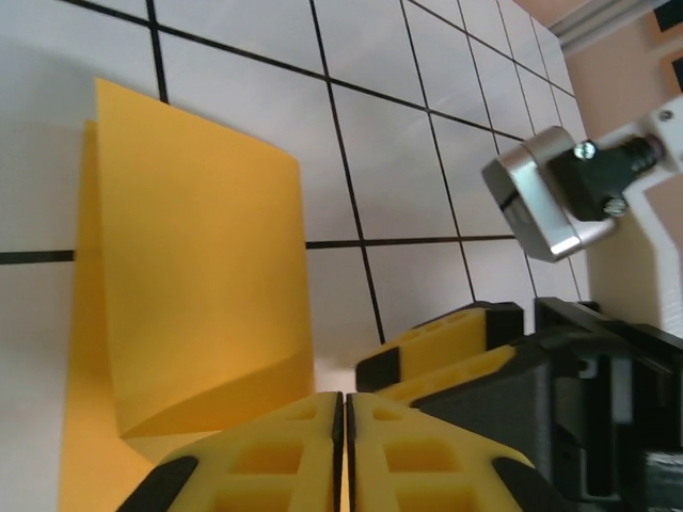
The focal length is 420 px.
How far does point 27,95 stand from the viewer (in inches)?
5.61

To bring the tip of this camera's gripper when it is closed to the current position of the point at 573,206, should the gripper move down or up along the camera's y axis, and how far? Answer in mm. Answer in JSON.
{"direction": "up", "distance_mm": 50}

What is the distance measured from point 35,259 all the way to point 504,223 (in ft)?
1.065

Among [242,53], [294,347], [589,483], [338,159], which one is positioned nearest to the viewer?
[589,483]

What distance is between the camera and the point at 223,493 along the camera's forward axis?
2.30 inches

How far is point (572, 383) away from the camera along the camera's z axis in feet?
0.374

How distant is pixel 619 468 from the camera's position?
0.110 metres

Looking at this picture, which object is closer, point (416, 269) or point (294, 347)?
point (294, 347)

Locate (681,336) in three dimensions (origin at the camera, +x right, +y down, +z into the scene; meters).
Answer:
(0.100, 0.023, 0.123)

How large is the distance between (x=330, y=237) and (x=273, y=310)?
0.181 feet

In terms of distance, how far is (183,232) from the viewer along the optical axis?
0.531 ft

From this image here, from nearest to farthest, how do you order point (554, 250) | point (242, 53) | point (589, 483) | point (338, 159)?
point (589, 483)
point (554, 250)
point (242, 53)
point (338, 159)

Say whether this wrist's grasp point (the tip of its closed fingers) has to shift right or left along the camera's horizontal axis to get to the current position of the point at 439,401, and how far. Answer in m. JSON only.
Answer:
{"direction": "right", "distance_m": 0.026}

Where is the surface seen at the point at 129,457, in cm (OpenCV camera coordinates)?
(-6.9, 6.5, 13.7)

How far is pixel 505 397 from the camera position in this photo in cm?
11.0

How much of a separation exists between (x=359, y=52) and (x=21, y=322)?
24.0cm

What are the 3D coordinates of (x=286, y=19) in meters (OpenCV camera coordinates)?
(-0.030, -0.135, 0.236)

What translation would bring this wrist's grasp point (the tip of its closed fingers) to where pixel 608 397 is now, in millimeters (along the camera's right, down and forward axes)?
(69, 2, 16)

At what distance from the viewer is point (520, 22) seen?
1.683ft

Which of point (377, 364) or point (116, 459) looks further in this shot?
point (377, 364)

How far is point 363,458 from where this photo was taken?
0.064 meters

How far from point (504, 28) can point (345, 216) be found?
38.2 cm

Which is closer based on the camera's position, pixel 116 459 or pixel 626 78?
pixel 116 459

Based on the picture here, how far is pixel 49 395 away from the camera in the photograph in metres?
0.127

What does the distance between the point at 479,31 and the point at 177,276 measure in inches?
16.02

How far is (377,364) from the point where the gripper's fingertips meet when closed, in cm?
9.4

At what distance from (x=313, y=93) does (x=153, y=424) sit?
183 millimetres
